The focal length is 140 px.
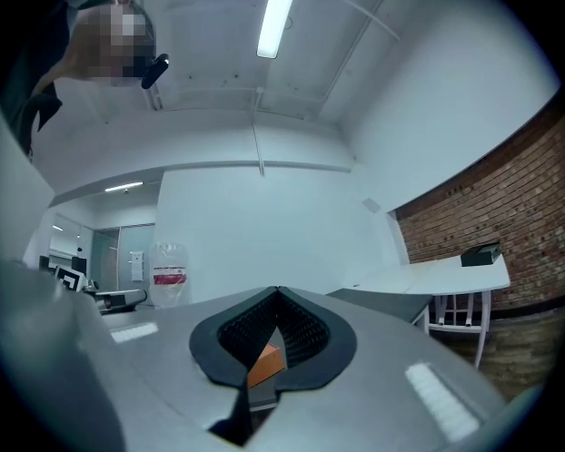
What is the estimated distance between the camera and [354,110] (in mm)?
1362

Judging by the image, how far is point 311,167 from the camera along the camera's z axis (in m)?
1.40

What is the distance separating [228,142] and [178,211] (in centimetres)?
83.5

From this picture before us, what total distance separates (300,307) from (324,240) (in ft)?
3.83

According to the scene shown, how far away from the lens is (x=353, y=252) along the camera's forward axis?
4.020ft

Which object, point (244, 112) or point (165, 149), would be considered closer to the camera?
point (165, 149)

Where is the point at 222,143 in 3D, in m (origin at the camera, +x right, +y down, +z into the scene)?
(-0.607, -0.823, 1.189)

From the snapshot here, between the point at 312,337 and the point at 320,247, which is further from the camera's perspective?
the point at 320,247

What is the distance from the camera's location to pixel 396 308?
0.49 m

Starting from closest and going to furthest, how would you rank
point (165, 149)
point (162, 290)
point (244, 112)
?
point (162, 290), point (165, 149), point (244, 112)

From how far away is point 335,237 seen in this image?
4.028 feet

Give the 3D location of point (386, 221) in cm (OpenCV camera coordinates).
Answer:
(112.8, -3.7, 129.1)

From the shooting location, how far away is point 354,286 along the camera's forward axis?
1.05 meters

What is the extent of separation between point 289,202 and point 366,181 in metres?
1.04

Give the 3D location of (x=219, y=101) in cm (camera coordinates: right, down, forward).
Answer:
(-81.3, -160.2, 129.2)

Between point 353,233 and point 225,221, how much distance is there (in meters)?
1.19

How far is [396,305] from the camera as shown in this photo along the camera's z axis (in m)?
0.51

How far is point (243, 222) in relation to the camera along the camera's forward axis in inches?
41.86

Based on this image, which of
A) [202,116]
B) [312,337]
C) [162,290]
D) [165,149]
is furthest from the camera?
[202,116]

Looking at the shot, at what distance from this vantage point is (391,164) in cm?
114.1

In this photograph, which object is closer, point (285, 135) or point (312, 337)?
point (312, 337)

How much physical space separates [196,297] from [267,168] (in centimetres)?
124.1

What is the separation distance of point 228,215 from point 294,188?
25.67 inches
